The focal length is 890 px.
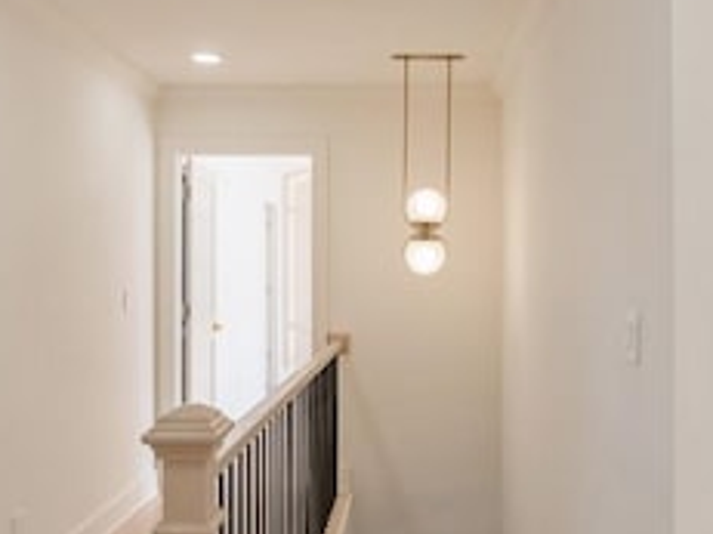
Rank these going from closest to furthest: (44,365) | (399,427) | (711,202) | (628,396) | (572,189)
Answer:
(711,202) < (628,396) < (572,189) < (44,365) < (399,427)

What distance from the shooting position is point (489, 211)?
17.3 ft

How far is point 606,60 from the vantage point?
2.37 metres

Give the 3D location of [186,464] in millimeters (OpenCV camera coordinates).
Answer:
(-323, 382, 1743)

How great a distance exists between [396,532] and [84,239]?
2475mm

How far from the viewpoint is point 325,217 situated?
5.35 m

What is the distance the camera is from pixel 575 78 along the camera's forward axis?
2.83m

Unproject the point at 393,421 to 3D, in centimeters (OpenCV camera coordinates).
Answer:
(23, 92, 529)

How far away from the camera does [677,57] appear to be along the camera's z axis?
1746 millimetres

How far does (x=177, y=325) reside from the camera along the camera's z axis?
549 cm

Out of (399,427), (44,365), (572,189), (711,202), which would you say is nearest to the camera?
(711,202)

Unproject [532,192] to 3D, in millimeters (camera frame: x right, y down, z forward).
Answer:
(794, -331, 3919)

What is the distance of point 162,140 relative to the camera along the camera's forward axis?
542 centimetres

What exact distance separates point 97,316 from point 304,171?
2823mm

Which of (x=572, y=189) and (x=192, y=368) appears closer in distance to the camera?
(x=572, y=189)

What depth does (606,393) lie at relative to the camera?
7.93 feet

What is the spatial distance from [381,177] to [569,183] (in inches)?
95.6

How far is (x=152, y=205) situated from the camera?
17.5ft

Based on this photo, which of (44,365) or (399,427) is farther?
(399,427)

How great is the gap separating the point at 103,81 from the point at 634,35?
10.2ft

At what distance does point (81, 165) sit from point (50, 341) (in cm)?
89

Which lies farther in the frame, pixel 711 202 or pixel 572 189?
pixel 572 189

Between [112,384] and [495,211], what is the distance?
2.37 m
